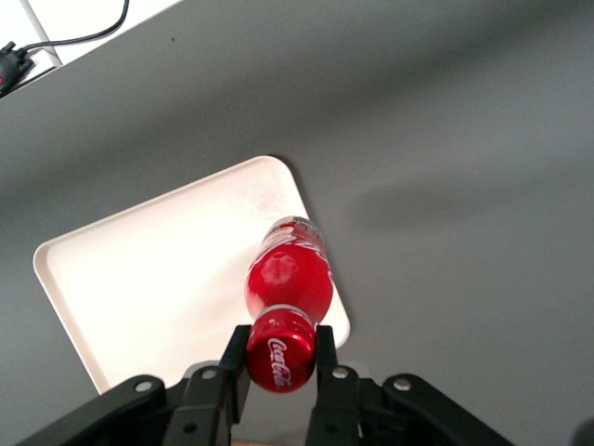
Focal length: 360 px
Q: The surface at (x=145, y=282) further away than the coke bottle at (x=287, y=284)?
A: yes
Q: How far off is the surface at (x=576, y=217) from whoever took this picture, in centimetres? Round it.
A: About 42 cm.
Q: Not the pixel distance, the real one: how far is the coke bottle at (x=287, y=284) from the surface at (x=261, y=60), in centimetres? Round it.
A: 32 cm or so.
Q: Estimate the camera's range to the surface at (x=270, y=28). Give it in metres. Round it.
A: About 0.40 m from the camera.
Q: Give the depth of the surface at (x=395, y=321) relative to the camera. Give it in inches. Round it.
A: Approximately 18 in.
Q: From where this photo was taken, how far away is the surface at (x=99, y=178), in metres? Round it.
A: The depth is 0.45 m.
